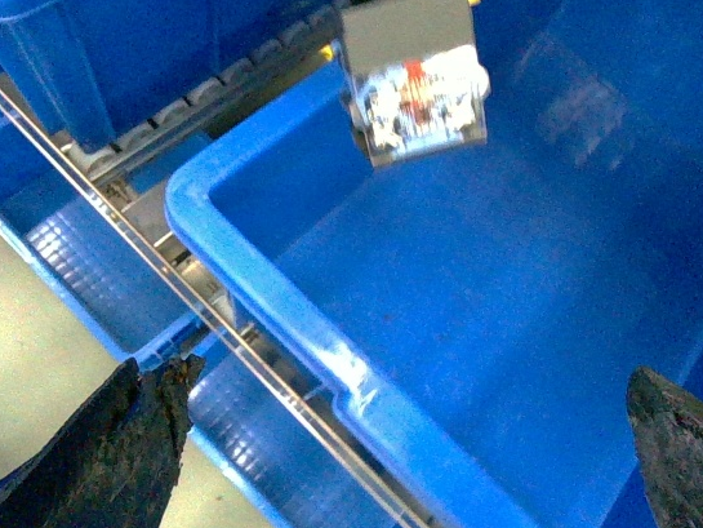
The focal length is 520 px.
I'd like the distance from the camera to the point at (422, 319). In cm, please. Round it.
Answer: 39 cm
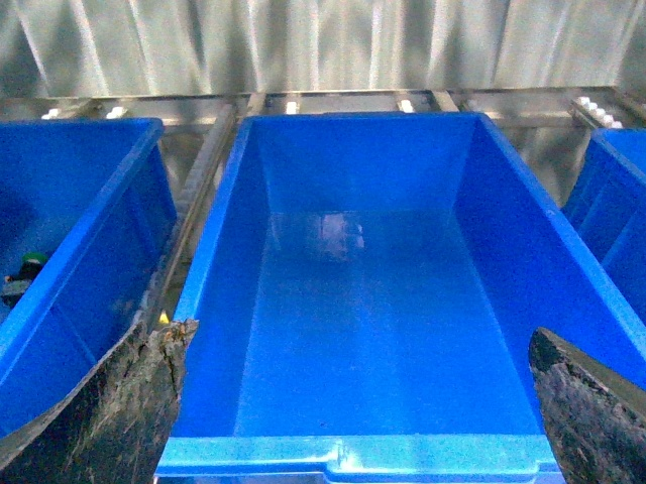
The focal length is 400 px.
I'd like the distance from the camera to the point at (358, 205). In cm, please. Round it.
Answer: 72 cm
